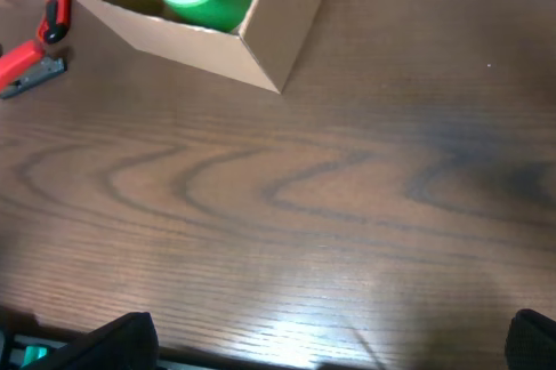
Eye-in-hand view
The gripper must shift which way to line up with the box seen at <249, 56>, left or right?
left
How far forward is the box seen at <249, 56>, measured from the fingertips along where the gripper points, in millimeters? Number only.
261
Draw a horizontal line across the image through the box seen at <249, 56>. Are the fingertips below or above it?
below
